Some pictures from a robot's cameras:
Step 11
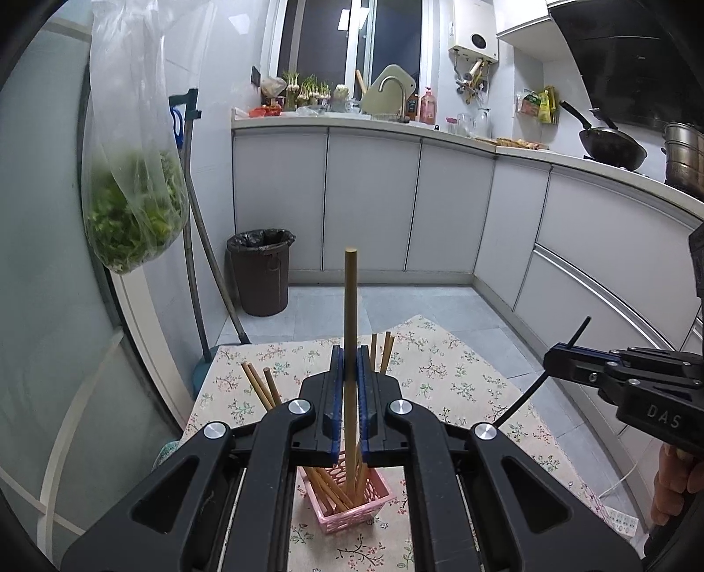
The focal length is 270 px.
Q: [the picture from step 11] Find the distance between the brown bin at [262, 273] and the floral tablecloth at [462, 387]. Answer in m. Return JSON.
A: {"answer_m": 0.790}
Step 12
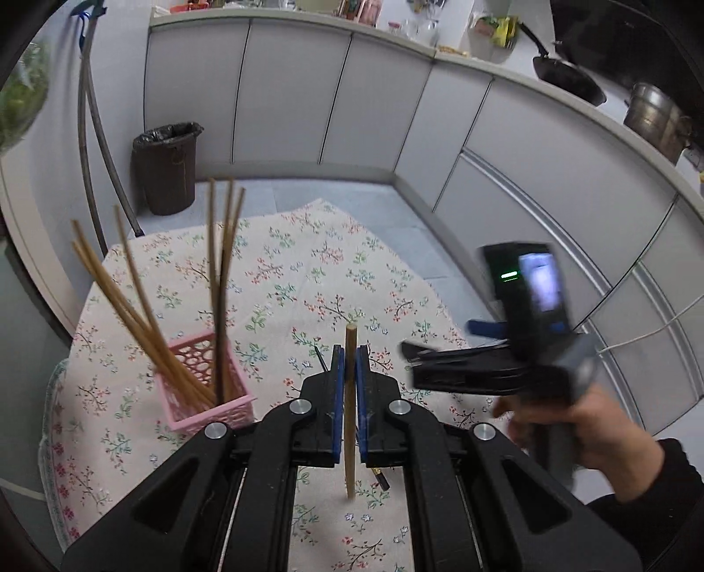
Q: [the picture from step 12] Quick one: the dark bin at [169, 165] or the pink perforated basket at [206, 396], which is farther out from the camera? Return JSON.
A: {"answer": "dark bin"}
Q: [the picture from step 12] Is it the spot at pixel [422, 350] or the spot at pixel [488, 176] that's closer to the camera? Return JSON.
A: {"answer": "spot at pixel [422, 350]"}
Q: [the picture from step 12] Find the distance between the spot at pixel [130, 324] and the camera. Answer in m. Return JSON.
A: {"answer_m": 0.152}
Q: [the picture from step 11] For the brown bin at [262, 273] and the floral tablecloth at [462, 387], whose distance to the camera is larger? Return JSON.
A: {"answer": "brown bin"}
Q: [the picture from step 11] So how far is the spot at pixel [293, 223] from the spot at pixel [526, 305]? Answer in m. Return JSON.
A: {"answer_m": 1.063}
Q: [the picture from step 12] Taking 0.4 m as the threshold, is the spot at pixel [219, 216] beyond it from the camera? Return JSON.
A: {"answer": true}
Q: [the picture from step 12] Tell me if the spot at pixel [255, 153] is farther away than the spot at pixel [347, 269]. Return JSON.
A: {"answer": true}
